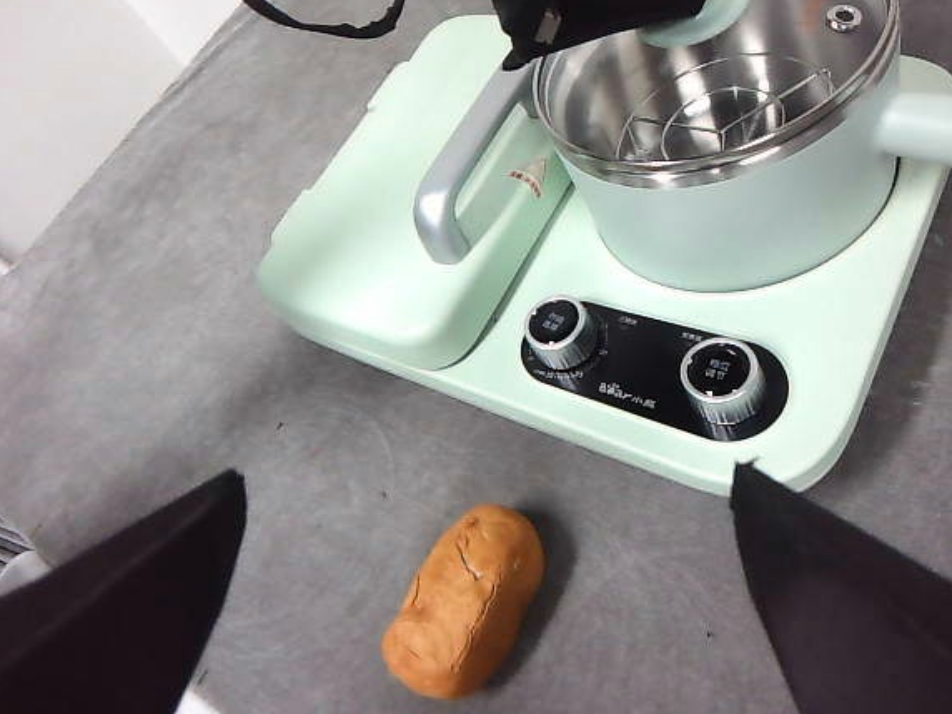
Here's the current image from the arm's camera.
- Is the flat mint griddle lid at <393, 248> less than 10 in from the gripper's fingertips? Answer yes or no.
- no
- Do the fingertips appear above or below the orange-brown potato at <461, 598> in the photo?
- above
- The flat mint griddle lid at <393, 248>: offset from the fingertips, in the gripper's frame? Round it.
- left: 0.05 m, down: 0.05 m and forward: 0.32 m
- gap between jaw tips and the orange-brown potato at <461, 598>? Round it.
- 0.24 m
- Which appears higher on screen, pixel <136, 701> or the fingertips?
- the fingertips
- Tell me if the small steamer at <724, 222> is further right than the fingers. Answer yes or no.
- yes
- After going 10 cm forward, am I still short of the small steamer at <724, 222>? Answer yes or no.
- yes
